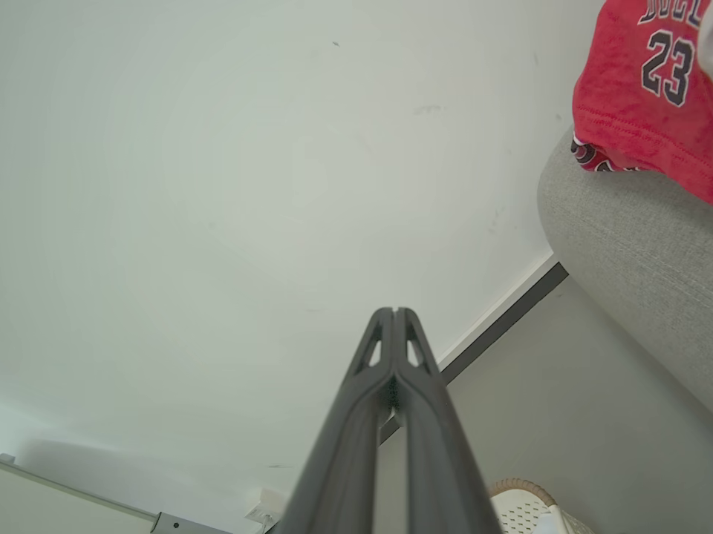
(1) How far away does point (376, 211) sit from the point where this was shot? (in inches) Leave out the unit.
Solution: 25.8
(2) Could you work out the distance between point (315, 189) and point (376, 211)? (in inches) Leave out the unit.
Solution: 4.3
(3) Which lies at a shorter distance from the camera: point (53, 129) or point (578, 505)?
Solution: point (578, 505)
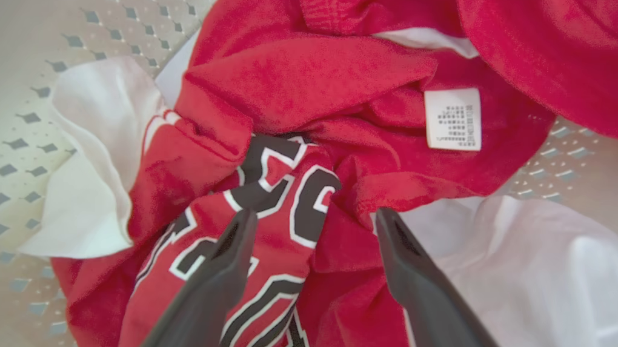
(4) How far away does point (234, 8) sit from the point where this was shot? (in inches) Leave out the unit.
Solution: 6.0
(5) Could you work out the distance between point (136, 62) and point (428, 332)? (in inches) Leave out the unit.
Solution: 7.2
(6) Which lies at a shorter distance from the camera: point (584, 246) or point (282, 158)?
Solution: point (584, 246)
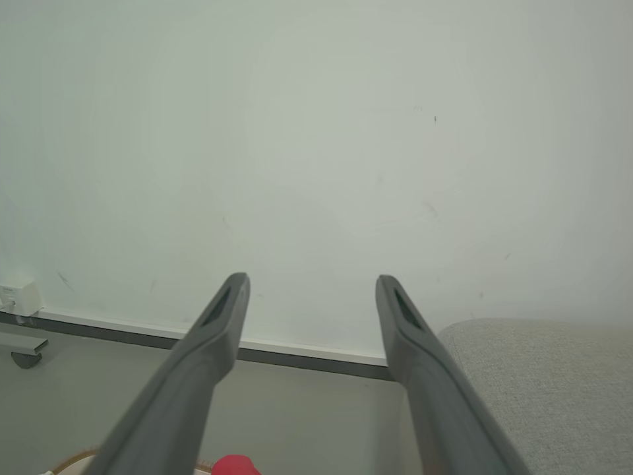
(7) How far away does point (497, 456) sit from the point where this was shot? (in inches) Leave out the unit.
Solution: 2.1
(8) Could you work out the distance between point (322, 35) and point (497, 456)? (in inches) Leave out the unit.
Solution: 25.1
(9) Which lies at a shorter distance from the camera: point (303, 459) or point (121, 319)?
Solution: point (303, 459)
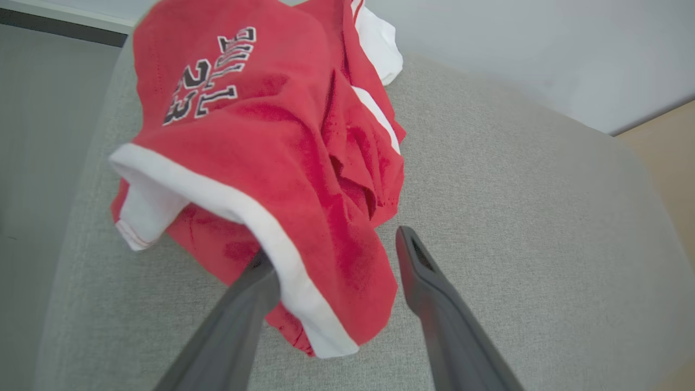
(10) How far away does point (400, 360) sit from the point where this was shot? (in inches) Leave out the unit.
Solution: 7.3
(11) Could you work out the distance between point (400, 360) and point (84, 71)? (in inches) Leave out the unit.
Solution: 30.0
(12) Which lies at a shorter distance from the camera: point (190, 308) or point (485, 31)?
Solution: point (190, 308)
